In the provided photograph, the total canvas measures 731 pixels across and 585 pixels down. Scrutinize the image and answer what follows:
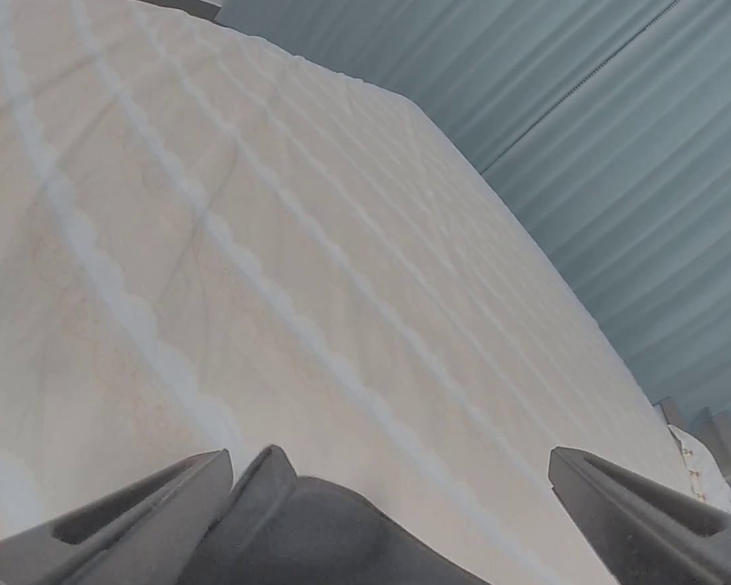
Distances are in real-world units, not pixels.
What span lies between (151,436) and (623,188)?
1.43 meters

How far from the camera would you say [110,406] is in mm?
110

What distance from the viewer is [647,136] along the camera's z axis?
925 millimetres

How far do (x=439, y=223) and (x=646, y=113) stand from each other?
3.673 ft

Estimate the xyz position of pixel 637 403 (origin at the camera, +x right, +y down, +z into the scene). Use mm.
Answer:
(739, 309, 761)

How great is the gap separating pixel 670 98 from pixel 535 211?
664 mm

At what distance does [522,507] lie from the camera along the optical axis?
0.723 ft

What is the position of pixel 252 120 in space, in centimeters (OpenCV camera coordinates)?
(-10.7, -15.9, 29.5)

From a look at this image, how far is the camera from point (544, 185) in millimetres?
1161

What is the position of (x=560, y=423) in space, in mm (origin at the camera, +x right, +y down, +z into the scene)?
(219, 150, 345)

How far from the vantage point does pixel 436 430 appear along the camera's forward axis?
0.21 metres

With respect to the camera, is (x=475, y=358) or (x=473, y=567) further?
(x=475, y=358)

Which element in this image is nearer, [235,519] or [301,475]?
[235,519]

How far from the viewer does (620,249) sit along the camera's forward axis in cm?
110.3

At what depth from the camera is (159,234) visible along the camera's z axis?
0.546 ft

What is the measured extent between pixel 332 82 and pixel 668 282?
1.36 m

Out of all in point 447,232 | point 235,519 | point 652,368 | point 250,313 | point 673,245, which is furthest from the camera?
point 652,368

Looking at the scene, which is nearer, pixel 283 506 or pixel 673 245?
pixel 283 506

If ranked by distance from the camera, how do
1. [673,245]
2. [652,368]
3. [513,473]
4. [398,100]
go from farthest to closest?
[652,368] > [673,245] > [398,100] > [513,473]

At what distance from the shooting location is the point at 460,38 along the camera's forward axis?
43.33 inches

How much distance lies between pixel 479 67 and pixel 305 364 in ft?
4.46

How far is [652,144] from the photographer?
928mm

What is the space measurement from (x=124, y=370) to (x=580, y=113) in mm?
1403
